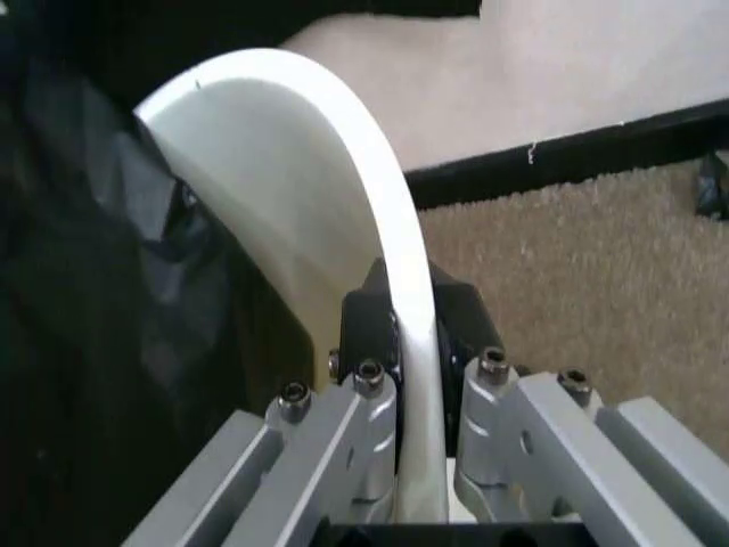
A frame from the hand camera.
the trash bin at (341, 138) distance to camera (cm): 13.0
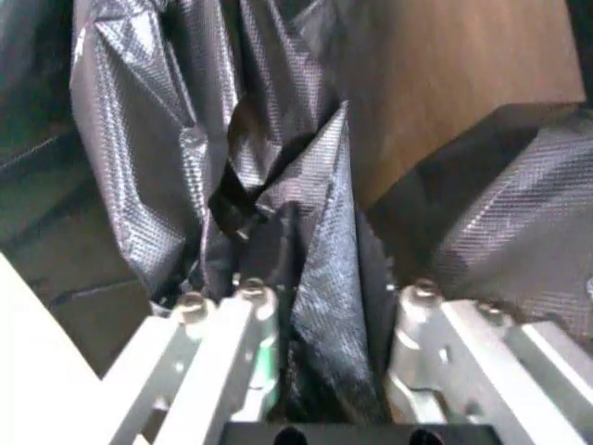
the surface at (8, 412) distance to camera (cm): 23.2
